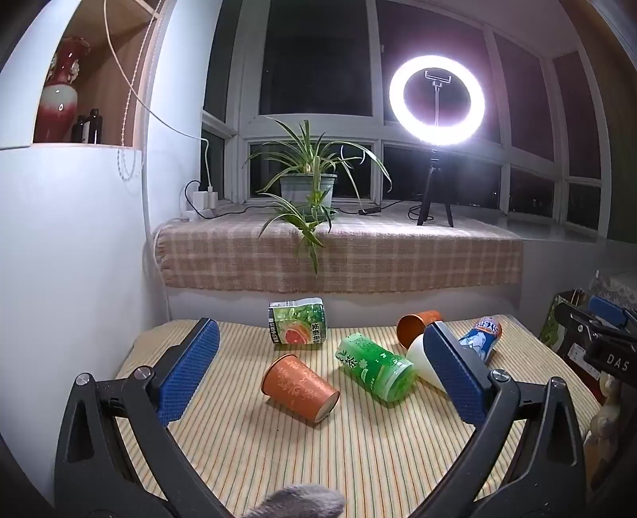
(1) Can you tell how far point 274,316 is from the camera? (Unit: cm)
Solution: Around 39.6 centimetres.
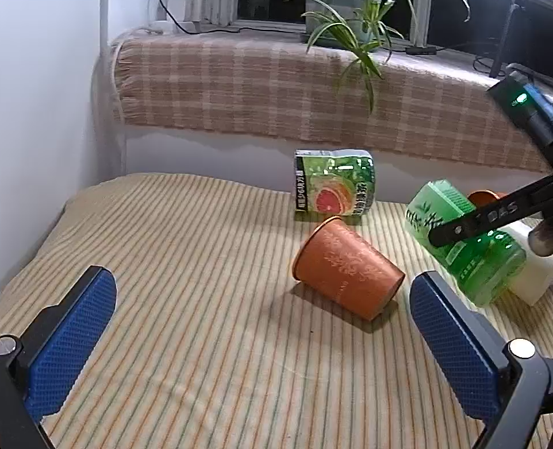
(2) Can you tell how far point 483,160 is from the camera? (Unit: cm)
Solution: Around 48.7 centimetres.
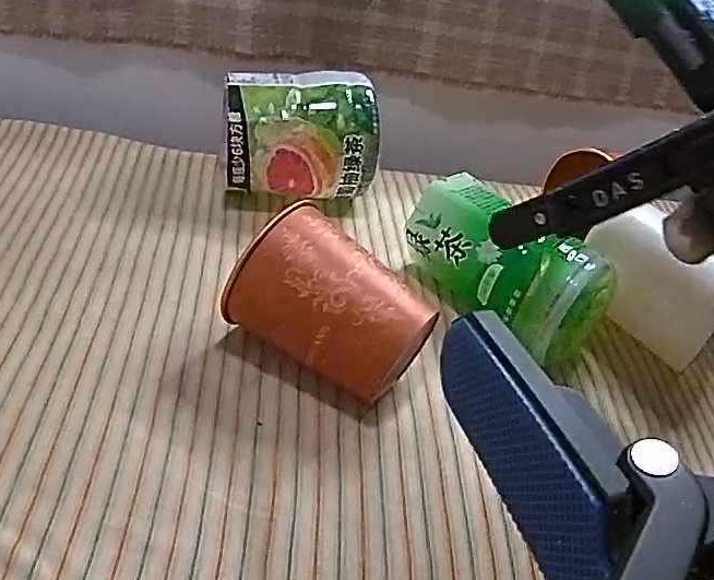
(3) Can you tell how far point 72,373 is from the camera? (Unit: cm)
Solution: Around 28.3 centimetres.
